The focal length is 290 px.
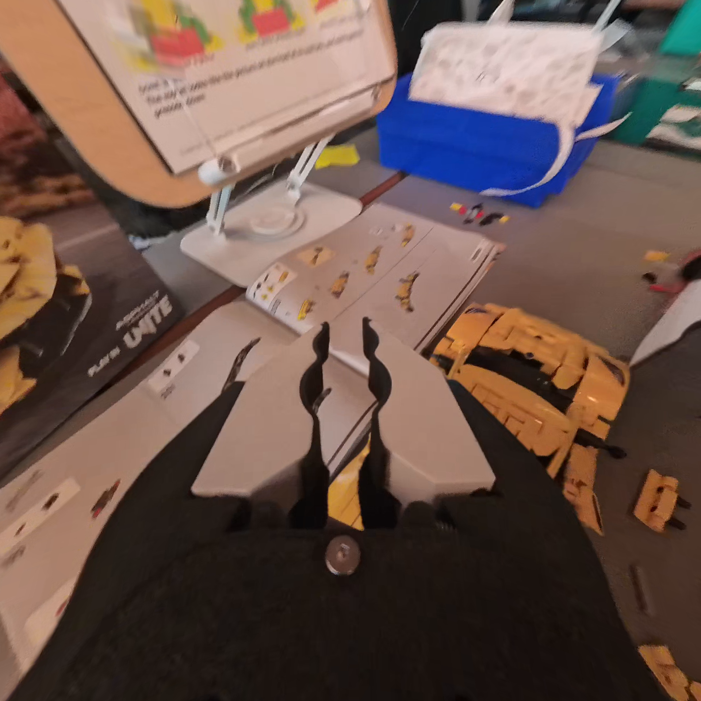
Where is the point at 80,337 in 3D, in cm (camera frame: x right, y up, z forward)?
(-22.2, 1.0, 24.1)

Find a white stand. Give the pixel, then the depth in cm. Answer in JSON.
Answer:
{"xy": [265, 228], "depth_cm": 39.6}

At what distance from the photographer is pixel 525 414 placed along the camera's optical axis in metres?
0.172

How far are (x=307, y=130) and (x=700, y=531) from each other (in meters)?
0.419

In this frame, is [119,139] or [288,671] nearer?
[288,671]

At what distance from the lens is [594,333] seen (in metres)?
0.285

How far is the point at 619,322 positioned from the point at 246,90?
1.311 feet

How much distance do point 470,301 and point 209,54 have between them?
30.4 centimetres

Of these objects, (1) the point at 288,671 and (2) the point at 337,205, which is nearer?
(1) the point at 288,671

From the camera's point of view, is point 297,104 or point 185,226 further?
point 185,226

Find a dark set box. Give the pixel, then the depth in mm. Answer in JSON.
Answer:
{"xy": [94, 322], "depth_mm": 246}

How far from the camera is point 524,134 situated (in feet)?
1.161

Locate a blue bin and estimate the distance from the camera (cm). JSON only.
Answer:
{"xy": [474, 144], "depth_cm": 39.8}

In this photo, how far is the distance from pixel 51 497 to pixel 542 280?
488mm

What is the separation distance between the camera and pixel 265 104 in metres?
0.251

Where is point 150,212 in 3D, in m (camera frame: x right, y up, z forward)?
(-0.790, 0.544, 1.160)

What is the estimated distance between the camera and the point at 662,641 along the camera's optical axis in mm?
163

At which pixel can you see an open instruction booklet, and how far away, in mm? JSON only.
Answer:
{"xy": [379, 273], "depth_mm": 342}

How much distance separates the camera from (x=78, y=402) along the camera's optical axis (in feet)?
0.839

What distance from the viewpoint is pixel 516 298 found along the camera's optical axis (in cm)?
31.6

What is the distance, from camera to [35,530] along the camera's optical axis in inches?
8.05
